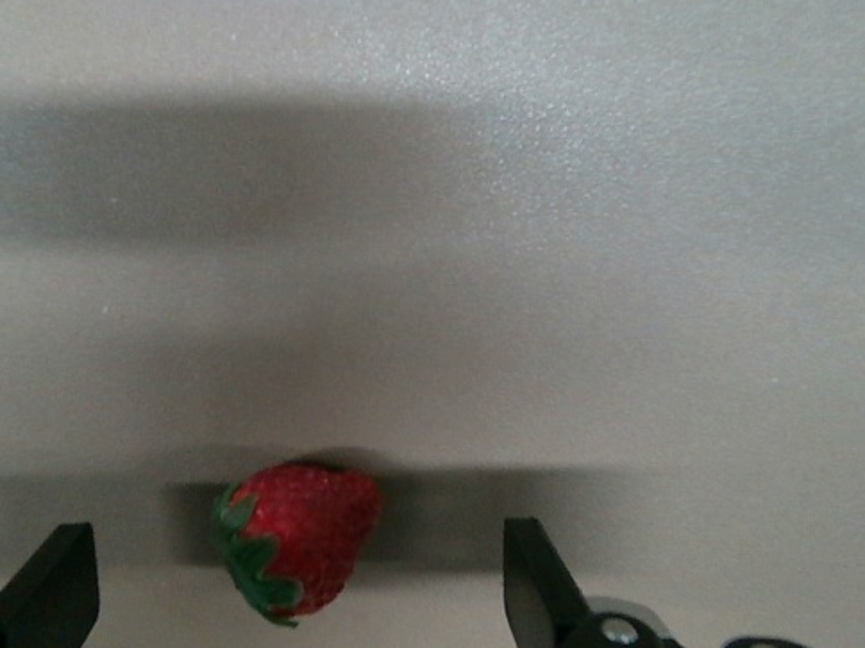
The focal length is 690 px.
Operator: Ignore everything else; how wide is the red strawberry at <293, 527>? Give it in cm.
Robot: 3.6
